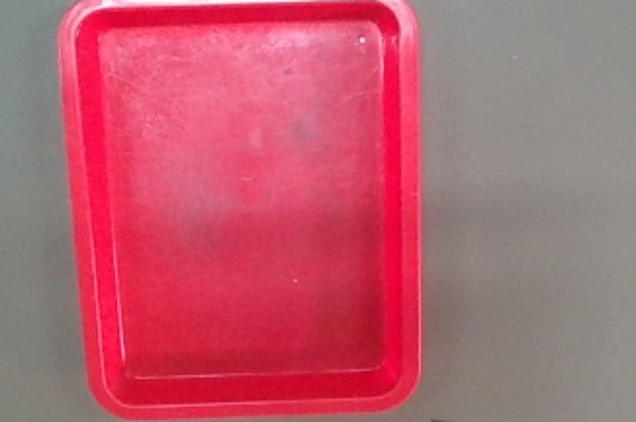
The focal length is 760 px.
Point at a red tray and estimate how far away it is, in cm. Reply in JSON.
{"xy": [243, 122], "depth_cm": 59.3}
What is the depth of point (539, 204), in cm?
60.7
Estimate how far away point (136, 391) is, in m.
0.616
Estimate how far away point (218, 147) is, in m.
0.596
